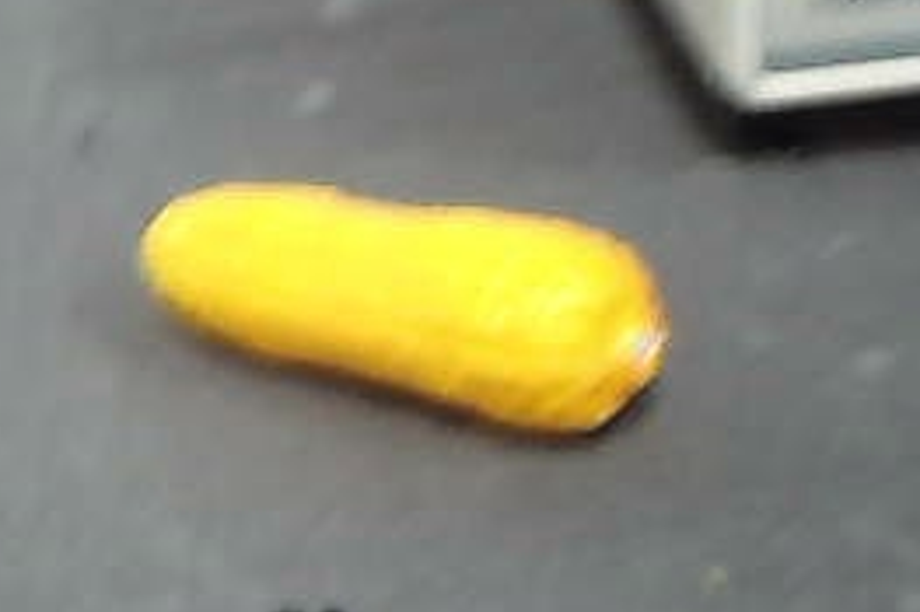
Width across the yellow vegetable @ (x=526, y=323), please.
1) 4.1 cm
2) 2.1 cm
1

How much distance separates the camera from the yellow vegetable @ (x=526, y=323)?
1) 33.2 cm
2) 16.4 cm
1

